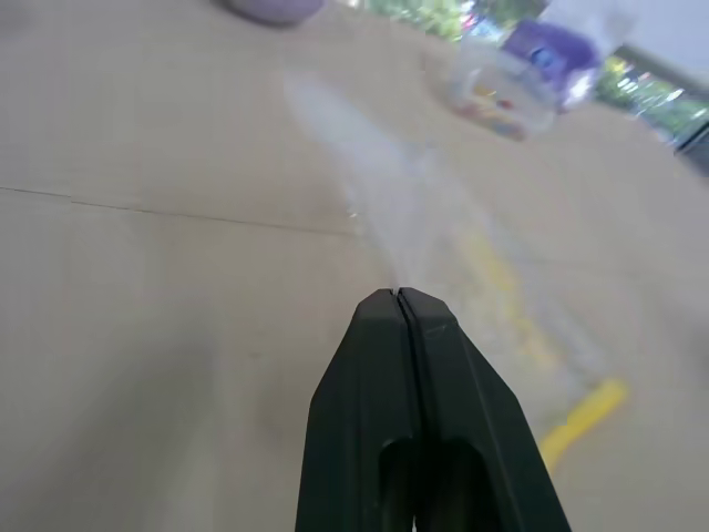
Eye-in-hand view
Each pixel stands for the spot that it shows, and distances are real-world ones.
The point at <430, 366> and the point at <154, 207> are 15.2 centimetres apart.
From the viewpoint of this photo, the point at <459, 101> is 37.6 centimetres away.
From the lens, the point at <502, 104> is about 40.3 centimetres away.
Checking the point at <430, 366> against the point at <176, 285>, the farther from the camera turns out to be the point at <176, 285>.
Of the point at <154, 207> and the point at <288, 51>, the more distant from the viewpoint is the point at <288, 51>.
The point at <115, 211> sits 17.2 centimetres from the camera.
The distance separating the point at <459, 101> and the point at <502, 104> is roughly 5.5 centimetres.
